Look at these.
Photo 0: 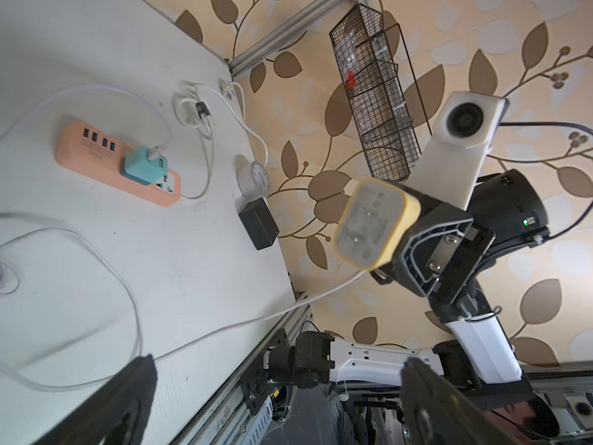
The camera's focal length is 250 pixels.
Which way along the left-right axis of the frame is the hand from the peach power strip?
right

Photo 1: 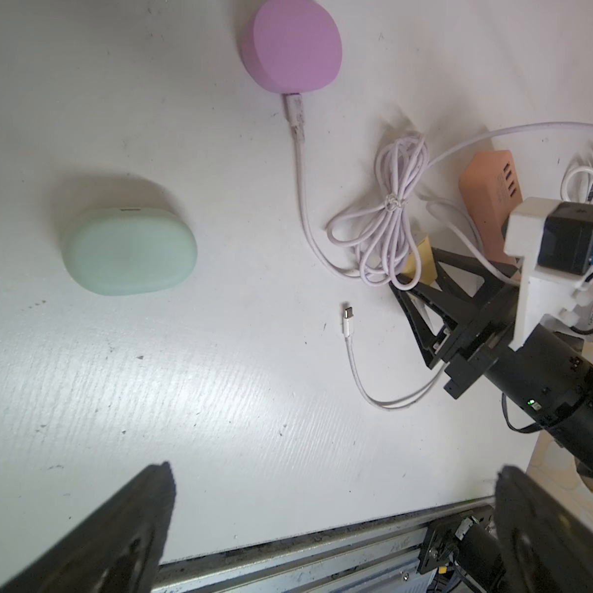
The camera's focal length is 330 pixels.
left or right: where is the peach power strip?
right

